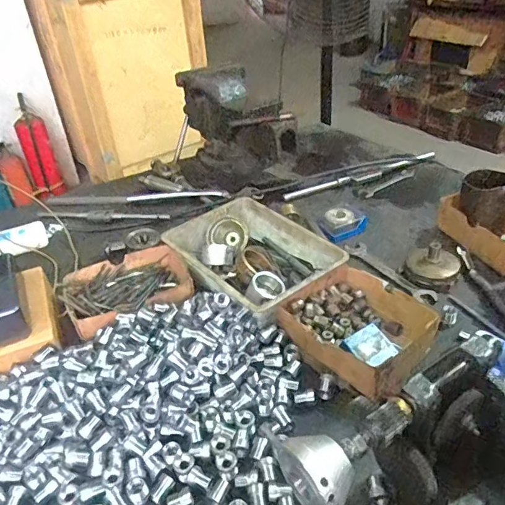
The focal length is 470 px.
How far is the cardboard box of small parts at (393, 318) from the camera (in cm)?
59.9
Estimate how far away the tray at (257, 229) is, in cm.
70.7
